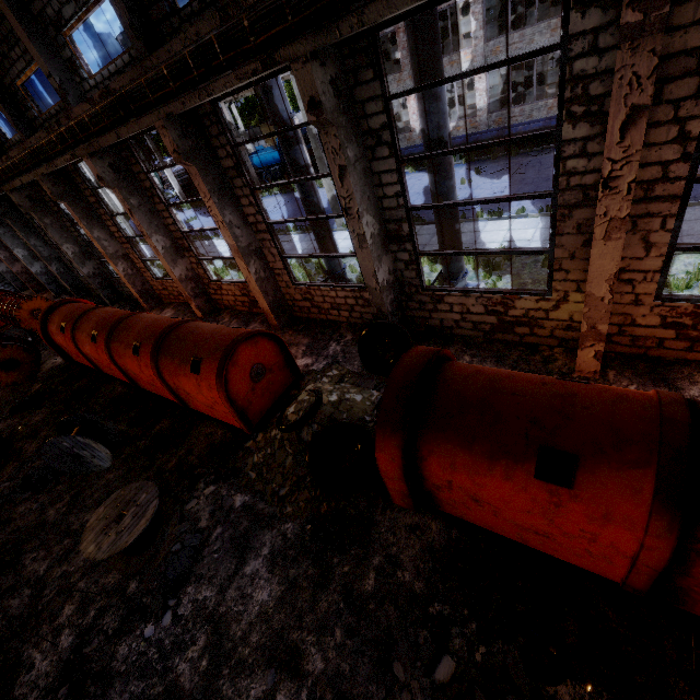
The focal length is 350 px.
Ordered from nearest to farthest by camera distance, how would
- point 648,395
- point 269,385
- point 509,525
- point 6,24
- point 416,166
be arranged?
1. point 648,395
2. point 509,525
3. point 269,385
4. point 6,24
5. point 416,166

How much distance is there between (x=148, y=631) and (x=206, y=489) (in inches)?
101

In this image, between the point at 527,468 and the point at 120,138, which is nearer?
the point at 527,468

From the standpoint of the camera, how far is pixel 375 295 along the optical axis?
864 centimetres

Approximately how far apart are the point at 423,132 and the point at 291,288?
598 centimetres

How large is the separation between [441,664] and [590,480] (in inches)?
120

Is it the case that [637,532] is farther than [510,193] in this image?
No

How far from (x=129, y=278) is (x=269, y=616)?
1586 centimetres

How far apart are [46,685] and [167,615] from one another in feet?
7.08

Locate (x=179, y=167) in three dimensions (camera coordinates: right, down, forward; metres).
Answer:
(-20.53, -21.98, 42.25)

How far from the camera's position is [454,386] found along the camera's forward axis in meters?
5.12

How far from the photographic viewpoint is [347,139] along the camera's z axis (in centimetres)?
665

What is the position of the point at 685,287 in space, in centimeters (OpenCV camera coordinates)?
(829, -156, 866)

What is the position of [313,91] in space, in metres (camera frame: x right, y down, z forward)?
(-0.62, -4.37, 5.91)

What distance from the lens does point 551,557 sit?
495 centimetres

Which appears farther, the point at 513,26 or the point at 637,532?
the point at 513,26

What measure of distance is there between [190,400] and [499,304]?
8.29m

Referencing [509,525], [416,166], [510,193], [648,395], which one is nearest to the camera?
[648,395]

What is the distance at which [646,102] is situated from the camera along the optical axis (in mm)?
4199

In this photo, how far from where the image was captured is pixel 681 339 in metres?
6.49

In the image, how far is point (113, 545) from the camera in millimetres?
6539

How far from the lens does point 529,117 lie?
68.8ft

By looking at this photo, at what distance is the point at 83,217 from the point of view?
14.5 m
